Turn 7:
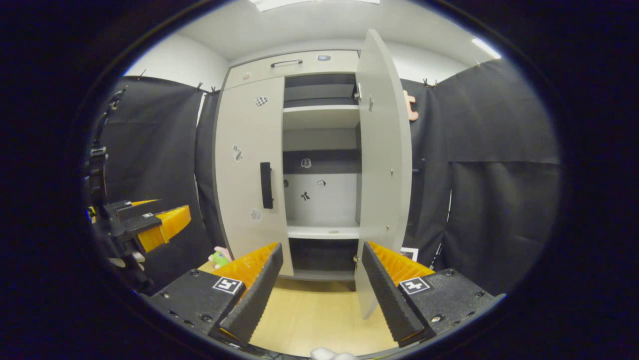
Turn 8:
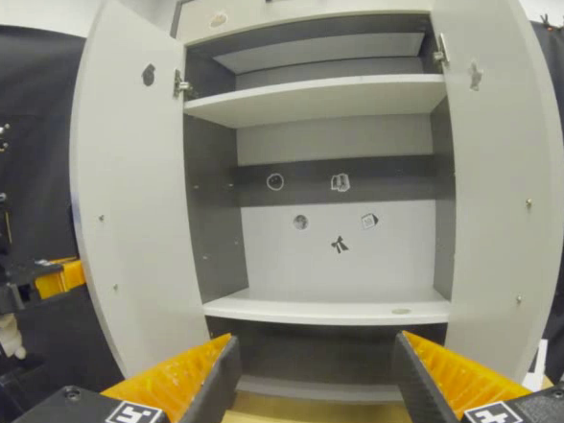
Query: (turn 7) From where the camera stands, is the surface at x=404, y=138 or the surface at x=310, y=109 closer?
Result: The surface at x=404, y=138 is nearer the lens.
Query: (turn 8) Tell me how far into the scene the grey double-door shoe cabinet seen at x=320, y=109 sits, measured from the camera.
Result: Around 618 mm.
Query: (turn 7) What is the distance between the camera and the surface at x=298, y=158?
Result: Close to 778 mm.
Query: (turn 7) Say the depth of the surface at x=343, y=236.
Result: Roughly 535 mm.
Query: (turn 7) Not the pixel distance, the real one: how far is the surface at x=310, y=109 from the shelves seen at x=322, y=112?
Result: Approximately 47 mm.
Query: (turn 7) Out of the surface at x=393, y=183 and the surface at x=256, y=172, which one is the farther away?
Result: The surface at x=256, y=172 is deeper.
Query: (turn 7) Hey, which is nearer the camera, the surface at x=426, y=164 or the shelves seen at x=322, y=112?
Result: The shelves seen at x=322, y=112 is closer to the camera.
